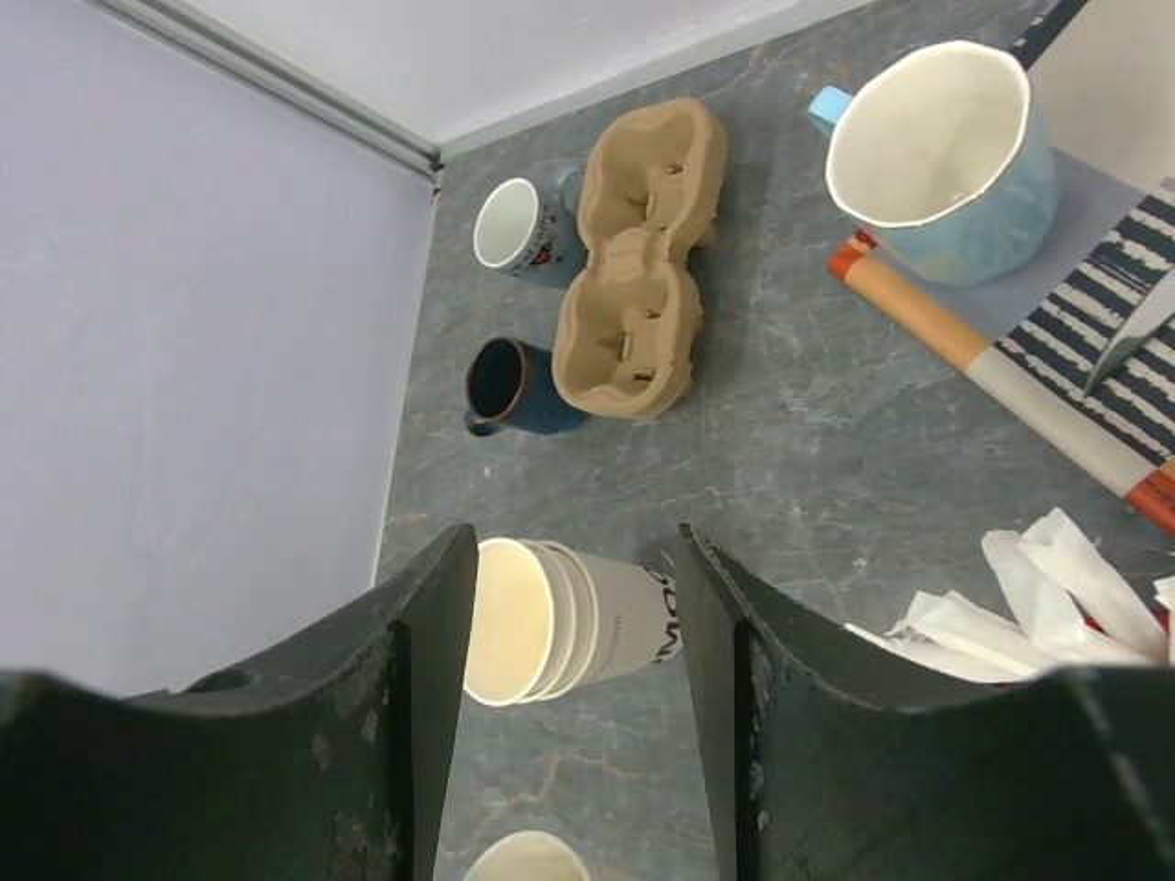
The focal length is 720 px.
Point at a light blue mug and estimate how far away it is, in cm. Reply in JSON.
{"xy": [940, 155], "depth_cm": 36.0}
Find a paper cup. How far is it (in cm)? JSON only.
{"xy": [537, 852], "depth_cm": 32.1}
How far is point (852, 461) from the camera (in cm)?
41.7
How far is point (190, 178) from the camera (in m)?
0.650
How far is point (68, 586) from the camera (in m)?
0.596
